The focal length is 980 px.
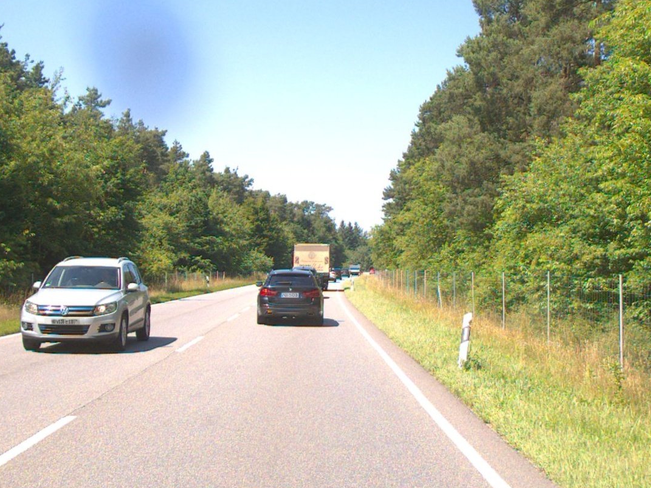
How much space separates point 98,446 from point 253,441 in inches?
53.5

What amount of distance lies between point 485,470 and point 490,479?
0.91 feet

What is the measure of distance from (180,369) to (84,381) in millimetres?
2062

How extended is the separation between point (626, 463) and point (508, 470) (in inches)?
37.8

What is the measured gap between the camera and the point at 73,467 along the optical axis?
745 cm

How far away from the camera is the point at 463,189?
58.1 meters

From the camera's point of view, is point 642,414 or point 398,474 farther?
point 642,414

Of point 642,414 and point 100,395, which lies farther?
point 100,395

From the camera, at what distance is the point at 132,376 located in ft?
45.3

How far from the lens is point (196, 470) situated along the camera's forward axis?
7452 millimetres

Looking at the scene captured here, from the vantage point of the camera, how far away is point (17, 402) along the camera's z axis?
11.0 meters

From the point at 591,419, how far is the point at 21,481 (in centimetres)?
511

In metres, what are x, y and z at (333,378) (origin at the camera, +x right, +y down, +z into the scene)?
(0.11, 1.82, 13.93)

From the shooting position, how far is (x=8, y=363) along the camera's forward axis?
15.4 metres

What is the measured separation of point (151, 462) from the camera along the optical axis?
770cm

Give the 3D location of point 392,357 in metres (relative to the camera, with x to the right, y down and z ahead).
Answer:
(1.19, 1.91, 17.22)

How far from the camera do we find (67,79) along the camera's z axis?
43.8 m

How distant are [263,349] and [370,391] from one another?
259 inches

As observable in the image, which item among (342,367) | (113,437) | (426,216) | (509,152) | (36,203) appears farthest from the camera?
(426,216)

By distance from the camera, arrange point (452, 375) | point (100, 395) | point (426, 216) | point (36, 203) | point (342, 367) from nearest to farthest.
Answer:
point (100, 395) → point (452, 375) → point (342, 367) → point (36, 203) → point (426, 216)

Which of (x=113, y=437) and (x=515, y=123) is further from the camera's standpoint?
(x=515, y=123)

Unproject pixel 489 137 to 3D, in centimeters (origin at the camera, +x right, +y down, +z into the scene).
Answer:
(936, -579, 5606)

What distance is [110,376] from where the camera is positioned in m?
13.7
